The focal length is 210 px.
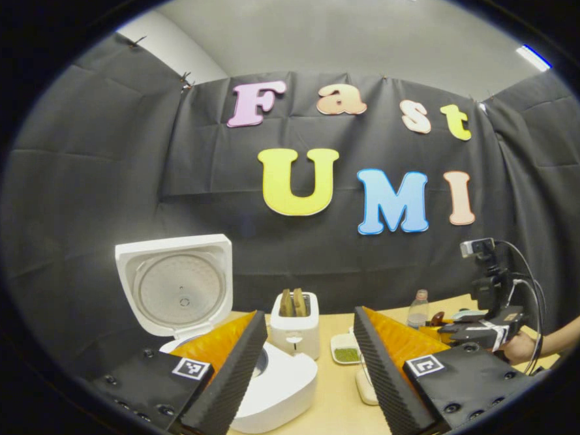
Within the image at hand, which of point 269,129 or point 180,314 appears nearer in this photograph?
point 180,314

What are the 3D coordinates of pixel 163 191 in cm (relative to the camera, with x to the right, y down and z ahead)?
(-66.5, -15.9, 94.2)

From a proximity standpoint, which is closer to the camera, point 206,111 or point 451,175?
point 451,175

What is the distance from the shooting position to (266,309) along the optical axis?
918mm

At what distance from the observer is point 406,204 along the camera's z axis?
87.0cm

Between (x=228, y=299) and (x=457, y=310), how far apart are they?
0.951 metres

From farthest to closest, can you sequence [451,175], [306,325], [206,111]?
[206,111]
[451,175]
[306,325]

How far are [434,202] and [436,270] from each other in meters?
0.394

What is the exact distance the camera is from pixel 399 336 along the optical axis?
0.291ft

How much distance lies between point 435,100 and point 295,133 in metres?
0.928

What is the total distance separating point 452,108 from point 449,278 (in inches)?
45.92

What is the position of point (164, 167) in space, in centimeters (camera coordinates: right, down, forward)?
(-67.3, -30.2, 93.5)

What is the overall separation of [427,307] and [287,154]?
878mm

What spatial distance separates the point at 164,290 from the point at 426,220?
3.502 feet

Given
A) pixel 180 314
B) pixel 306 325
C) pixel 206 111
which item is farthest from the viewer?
pixel 206 111

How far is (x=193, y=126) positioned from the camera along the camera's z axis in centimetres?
96.1

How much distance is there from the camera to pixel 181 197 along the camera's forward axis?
933 mm

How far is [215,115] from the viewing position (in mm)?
961

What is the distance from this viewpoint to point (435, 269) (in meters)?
0.836

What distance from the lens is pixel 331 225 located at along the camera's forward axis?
90.1 cm

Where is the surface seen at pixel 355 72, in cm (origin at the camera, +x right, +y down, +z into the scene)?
(37.3, -101.3, 92.4)

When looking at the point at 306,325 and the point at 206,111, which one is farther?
the point at 206,111

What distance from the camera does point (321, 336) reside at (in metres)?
0.630
